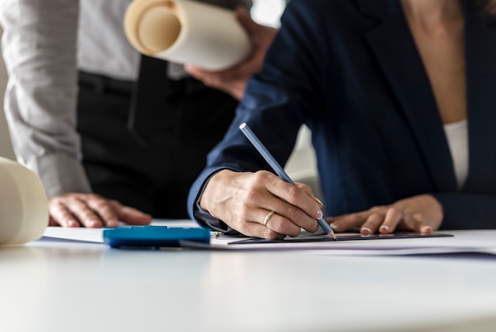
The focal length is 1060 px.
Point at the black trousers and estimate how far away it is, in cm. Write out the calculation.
Position in the image: (157, 160)
Edge pixels: (82, 147), (222, 136)
Size in the image = sqrt((222 - 82)**2 + (147 - 136)**2) = 140 px
Real size ~ 29.1 cm
Distance from the camera = focal length * real size / size in the image = 1060 * 29.1 / 140 = 220.3 cm
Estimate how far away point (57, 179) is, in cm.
186.4
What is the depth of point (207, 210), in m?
1.46
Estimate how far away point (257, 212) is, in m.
1.32
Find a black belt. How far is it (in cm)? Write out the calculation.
Position in the image: (129, 85)
Edge pixels: (78, 80), (207, 88)
Size in the image = sqrt((207 - 78)**2 + (88 - 80)**2) = 129 px
Real size ~ 26.9 cm
Distance from the camera = focal length * real size / size in the image = 1060 * 26.9 / 129 = 221.0 cm
